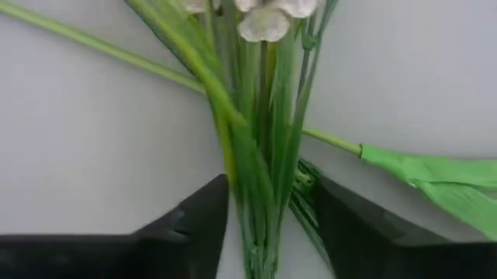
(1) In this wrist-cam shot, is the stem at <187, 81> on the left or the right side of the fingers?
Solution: left
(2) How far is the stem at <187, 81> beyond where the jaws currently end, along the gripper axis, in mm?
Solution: around 17 mm
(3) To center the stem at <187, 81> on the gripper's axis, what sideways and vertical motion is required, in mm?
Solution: left by 38 mm; up by 41 mm
